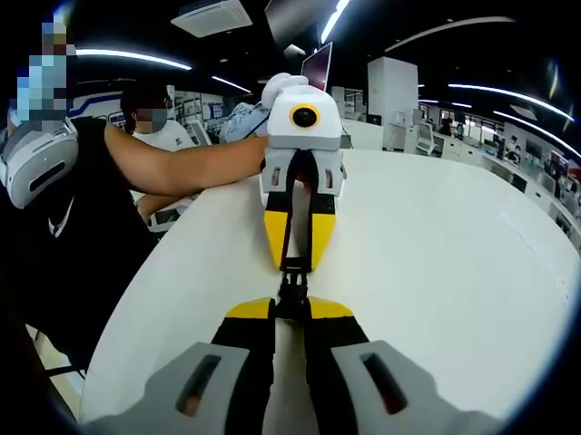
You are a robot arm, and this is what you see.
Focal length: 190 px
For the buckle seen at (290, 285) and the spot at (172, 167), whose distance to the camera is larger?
The spot at (172, 167)
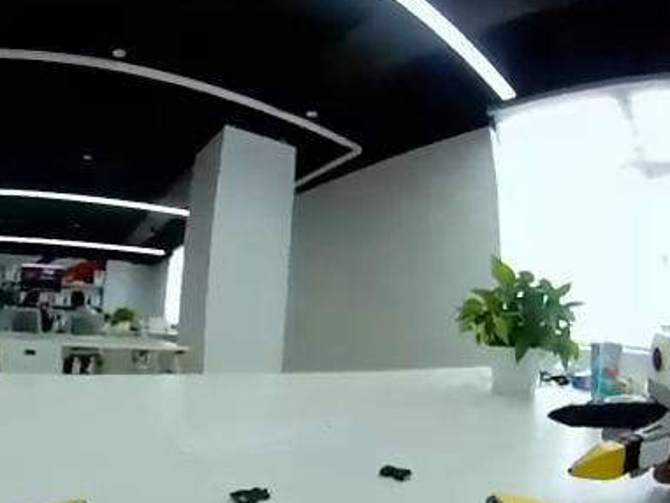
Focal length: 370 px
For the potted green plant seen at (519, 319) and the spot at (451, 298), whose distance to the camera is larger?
The spot at (451, 298)
